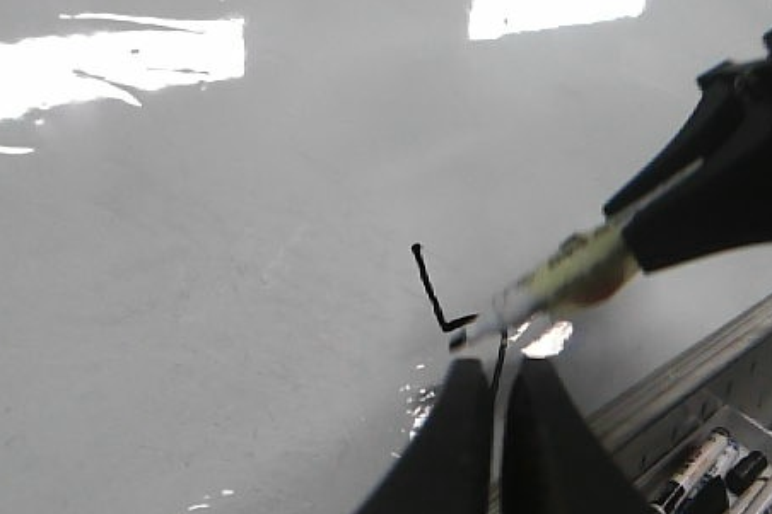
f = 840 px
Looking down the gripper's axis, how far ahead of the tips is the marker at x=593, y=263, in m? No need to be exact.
Estimated 0.17 metres.
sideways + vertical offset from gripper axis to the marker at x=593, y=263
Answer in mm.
It's 34 millimetres right and 61 millimetres down.
